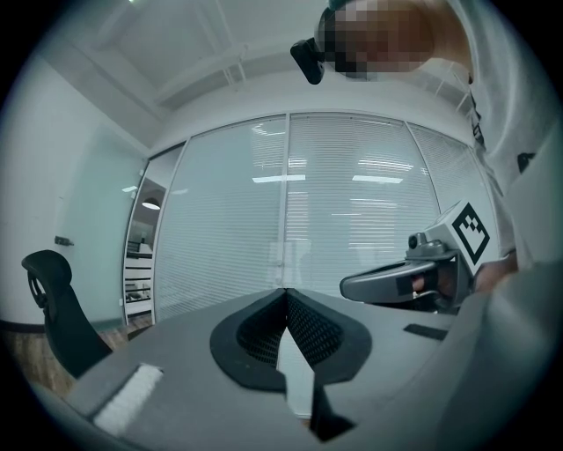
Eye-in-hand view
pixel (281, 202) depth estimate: 79 cm
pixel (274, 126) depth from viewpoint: 96 cm
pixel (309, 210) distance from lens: 76 cm
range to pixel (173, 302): 75 cm
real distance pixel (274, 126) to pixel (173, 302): 162 cm
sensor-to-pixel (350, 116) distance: 87 cm
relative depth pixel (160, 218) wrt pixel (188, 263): 13 cm
